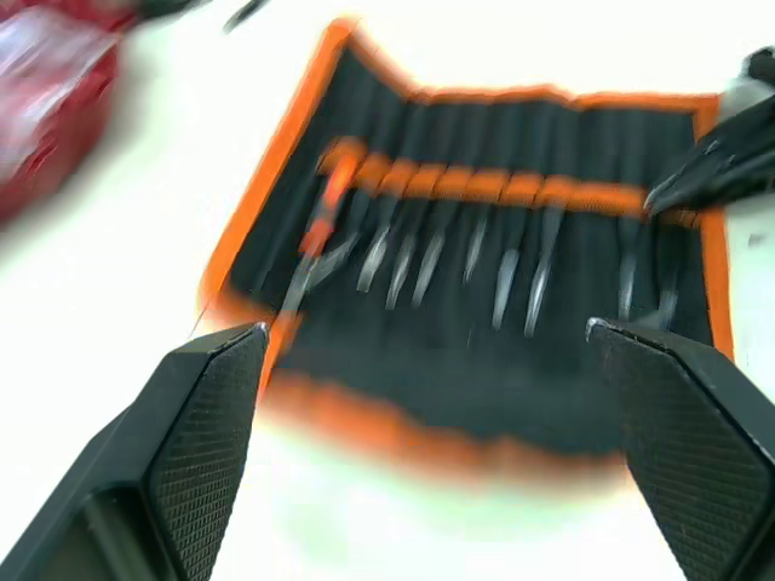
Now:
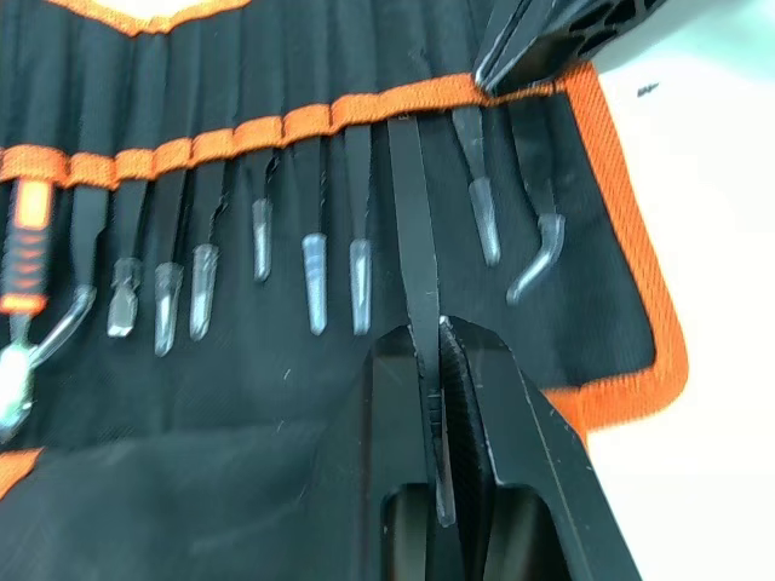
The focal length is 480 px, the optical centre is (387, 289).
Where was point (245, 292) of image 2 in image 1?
[456, 277]
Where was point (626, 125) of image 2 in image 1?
[736, 257]
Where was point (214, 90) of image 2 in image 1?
[463, 144]
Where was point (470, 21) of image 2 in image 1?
[649, 157]
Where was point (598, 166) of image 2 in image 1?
[710, 276]
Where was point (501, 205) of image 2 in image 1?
[638, 279]
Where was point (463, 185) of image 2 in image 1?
[616, 259]
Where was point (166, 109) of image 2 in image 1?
[427, 146]
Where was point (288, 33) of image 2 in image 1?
[522, 124]
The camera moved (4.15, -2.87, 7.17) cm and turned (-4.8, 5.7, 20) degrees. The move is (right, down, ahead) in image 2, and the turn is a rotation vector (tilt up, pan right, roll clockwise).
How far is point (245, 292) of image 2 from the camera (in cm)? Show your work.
Same point in image 1: (456, 277)
Lens distortion: small
Corrected for the turn = (456, 277) rotated by (4.8, -5.7, -20) degrees = (394, 223)
Disparity in x = 394 - 245 = 149 px
Pixels from centre = 394 - 387 = 7 px
Depth = (focal length * move right - pixels from centre * move ahead) / disparity = (480 * 4.15 - 7 * 7.17) / 149 = (1992 - 50.19) / 149 = 1941.81 / 149 = 13.0 cm
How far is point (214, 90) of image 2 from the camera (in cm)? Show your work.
Same point in image 1: (463, 144)
Lens distortion: small
Corrected for the turn = (463, 144) rotated by (4.8, -5.7, -20) degrees = (355, 91)
Disparity in x = 355 - 214 = 141 px
Pixels from centre = 355 - 387 = -32 px
Depth = (focal length * move right - pixels from centre * move ahead) / disparity = (480 * 4.15 - (-32) * 7.17) / 141 = (1992 - (-229.44)) / 141 = 2221.44 / 141 = 15.8 cm
